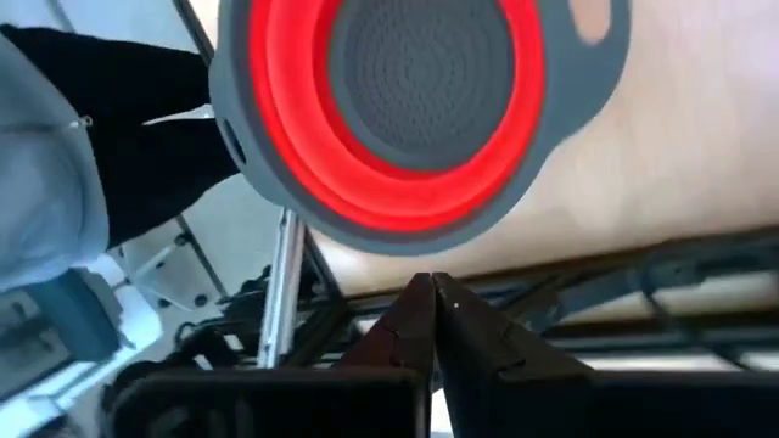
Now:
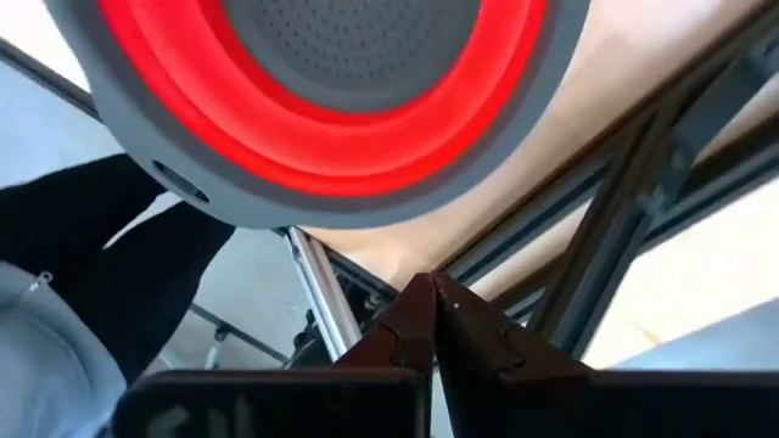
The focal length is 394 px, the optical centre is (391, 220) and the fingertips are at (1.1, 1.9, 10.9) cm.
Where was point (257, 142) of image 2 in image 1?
[307, 156]
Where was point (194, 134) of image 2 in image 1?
[267, 131]
